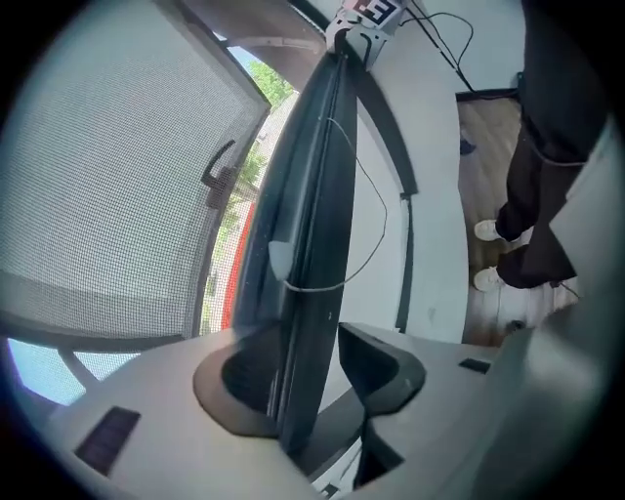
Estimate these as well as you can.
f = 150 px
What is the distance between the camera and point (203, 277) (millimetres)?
Approximately 299 millimetres.
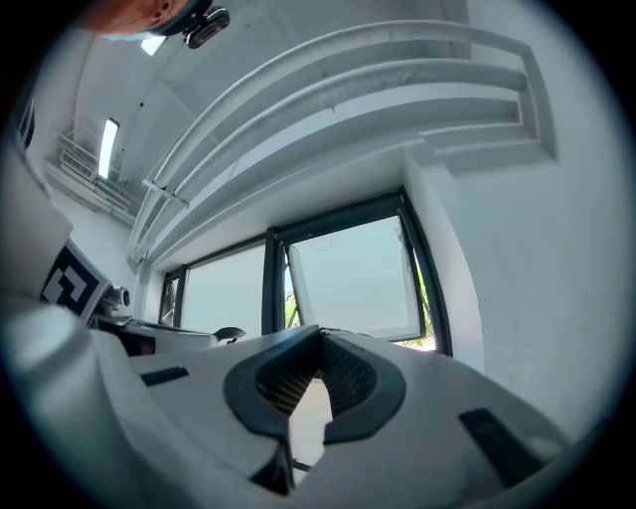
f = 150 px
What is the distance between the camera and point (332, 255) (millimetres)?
Approximately 991 millimetres.
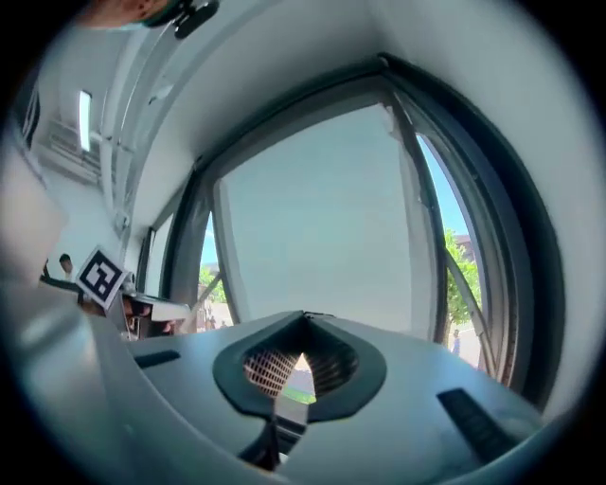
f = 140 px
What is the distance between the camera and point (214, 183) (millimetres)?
Approximately 610 millimetres.
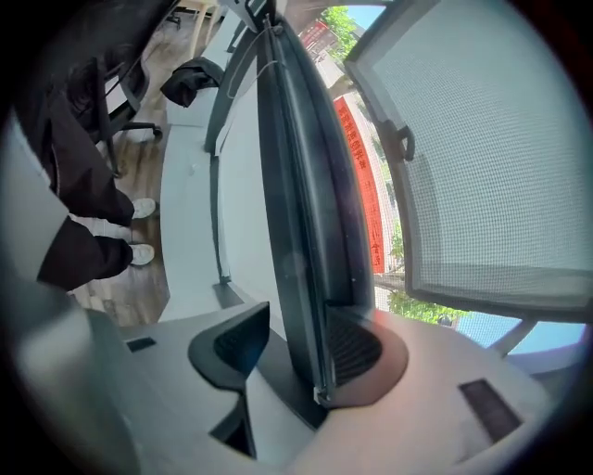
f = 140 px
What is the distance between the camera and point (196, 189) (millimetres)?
Approximately 749 millimetres.
